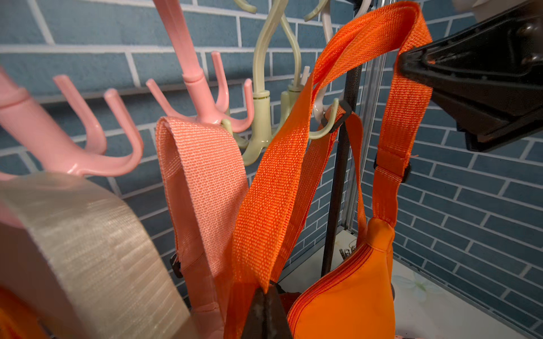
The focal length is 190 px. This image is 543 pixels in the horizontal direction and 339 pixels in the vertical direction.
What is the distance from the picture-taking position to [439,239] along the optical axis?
0.537 meters

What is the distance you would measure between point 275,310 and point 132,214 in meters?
0.073

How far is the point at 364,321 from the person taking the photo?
0.225 m

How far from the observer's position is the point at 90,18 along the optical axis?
194mm

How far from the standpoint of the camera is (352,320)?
0.727ft

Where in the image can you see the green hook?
(323, 130)

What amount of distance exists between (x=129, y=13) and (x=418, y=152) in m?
0.646

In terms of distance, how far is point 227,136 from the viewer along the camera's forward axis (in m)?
0.116

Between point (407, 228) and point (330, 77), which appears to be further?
point (407, 228)

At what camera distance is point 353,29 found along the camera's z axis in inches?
5.01

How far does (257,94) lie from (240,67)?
0.642ft

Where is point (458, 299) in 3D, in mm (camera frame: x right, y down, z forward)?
(505, 287, 493)

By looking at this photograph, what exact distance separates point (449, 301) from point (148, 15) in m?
0.815

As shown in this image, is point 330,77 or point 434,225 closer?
point 330,77

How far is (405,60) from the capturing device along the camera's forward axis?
0.366ft

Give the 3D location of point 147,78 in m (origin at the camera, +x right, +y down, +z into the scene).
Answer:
(-0.148, -0.120, 0.238)

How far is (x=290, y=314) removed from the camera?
0.207 m

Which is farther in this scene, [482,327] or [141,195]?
[482,327]
